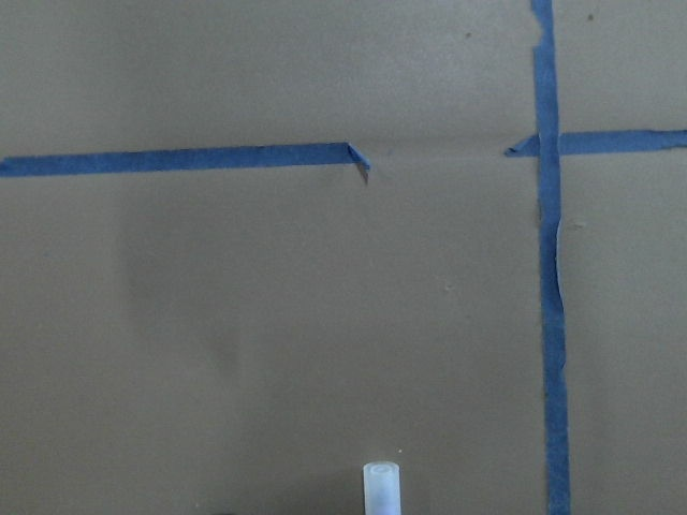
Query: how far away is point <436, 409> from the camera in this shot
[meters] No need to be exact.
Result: That's 0.23 meters.
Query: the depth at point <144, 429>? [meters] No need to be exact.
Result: Close to 0.23 meters.
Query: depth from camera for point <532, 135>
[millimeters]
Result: Somewhere near 226 millimeters.
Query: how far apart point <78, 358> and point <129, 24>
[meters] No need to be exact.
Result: Somewhere around 0.16 meters.
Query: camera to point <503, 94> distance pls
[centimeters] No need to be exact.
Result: Approximately 23 centimeters.
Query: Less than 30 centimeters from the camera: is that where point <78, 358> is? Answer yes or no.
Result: Yes.
